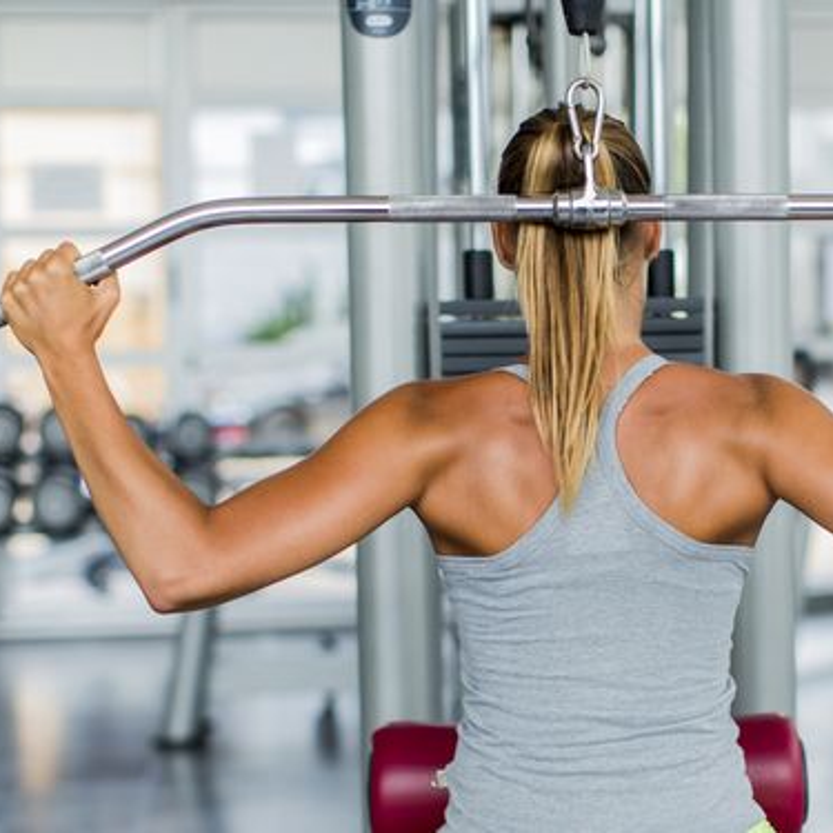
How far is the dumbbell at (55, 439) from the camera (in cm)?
469.9
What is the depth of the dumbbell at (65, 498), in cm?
459.8
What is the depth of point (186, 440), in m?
4.578
